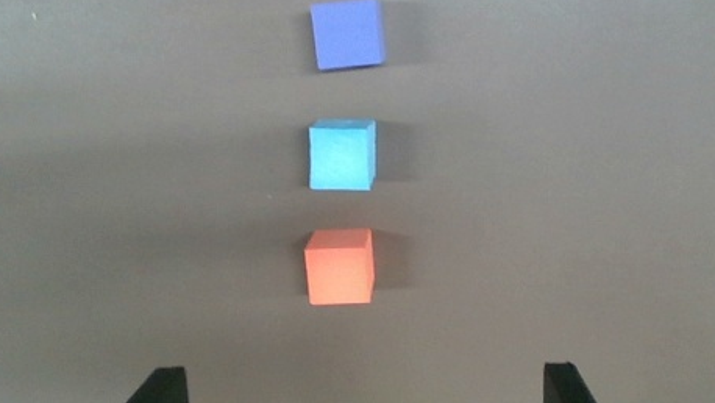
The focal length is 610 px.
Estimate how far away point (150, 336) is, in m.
0.71
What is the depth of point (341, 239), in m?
0.64
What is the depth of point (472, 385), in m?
0.70
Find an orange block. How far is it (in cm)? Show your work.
Pixel: (337, 253)
Endpoints: (338, 231), (341, 304)
Span in pixels = √((341 − 338)² + (304 − 231)²) = 73 px
Actual span ≈ 7.7 cm
Depth = focal length × actual span / span in pixels = 610 × 7.7 / 73 = 64.3 cm
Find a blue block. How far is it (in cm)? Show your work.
Pixel: (342, 144)
Endpoints: (311, 154), (375, 154)
Span in pixels = 375 − 311 = 64 px
Actual span ≈ 6.2 cm
Depth = focal length × actual span / span in pixels = 610 × 6.2 / 64 = 59.1 cm
